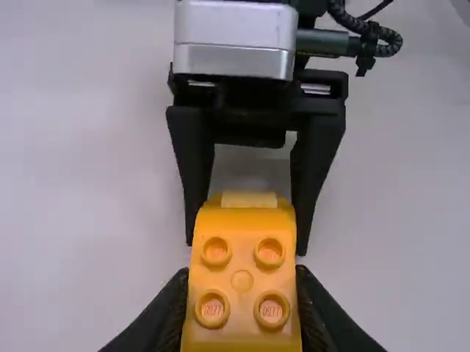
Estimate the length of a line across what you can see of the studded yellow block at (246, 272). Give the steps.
Real size ≈ 3.1 cm
Opposite edges: (189, 272), (294, 272)
Apparent size = 294 - 189 = 105 px
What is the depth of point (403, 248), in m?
0.187
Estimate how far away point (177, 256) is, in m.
0.184
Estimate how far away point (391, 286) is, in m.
0.173
